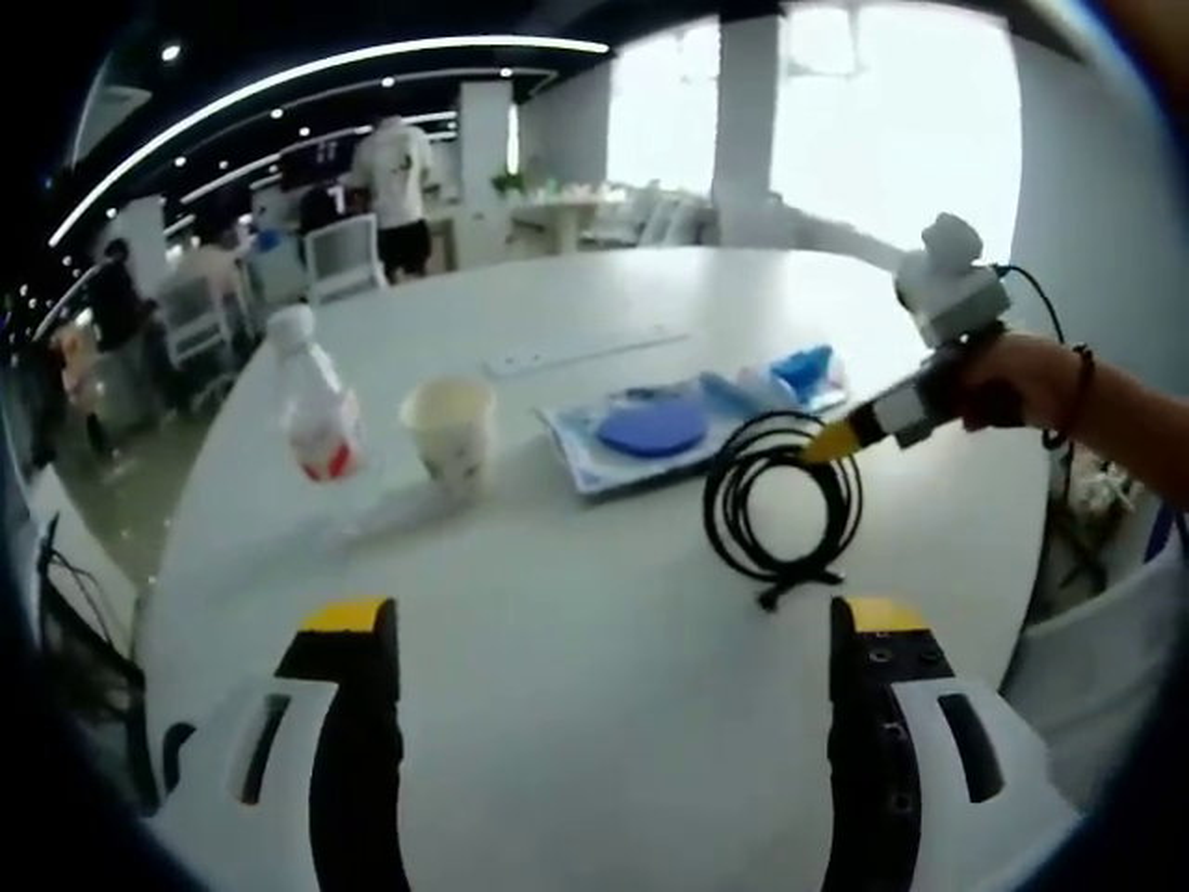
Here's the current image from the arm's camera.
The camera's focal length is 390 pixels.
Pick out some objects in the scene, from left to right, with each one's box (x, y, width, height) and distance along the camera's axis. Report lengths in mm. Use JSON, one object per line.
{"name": "clear plastic bottle", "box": [268, 305, 105, 232], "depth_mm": 197}
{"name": "white chair", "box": [305, 214, 83, 91], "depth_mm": 1603}
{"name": "paper cup", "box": [399, 377, 97, 125], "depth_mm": 287}
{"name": "white chair", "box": [581, 201, 60, 46], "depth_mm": 2725}
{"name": "blue oval object", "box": [596, 398, 112, 61], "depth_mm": 360}
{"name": "white chair", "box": [663, 197, 45, 48], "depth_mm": 2162}
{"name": "crumpled blue object", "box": [769, 346, 65, 59], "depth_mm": 431}

